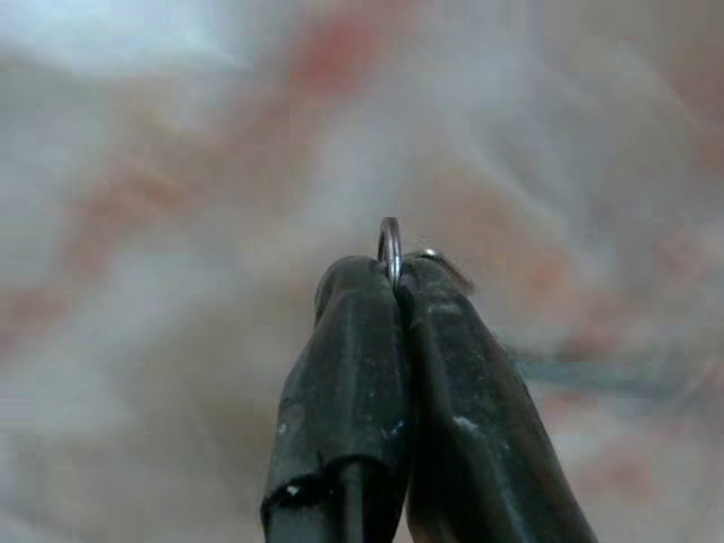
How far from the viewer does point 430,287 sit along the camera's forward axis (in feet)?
0.263

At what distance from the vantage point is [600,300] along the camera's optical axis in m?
0.169

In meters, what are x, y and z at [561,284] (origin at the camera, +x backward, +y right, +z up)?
(-0.159, 0.070, -0.006)

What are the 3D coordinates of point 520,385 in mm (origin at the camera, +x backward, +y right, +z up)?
(-61, 22, -16)

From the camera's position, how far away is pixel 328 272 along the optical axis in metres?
0.110

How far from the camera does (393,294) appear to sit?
0.085 m

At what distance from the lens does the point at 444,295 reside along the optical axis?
0.075 meters

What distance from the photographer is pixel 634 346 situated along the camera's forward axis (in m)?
0.189

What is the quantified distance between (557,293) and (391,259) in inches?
3.27

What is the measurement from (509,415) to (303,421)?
26mm

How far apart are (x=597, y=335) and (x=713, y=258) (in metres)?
0.058

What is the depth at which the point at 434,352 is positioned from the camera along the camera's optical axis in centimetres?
6.2

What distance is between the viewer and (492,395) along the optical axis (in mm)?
57

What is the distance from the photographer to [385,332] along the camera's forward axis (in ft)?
0.213

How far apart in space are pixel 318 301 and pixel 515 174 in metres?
0.070

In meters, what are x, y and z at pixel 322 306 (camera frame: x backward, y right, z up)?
(-0.100, -0.008, -0.008)

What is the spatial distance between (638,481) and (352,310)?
0.268m
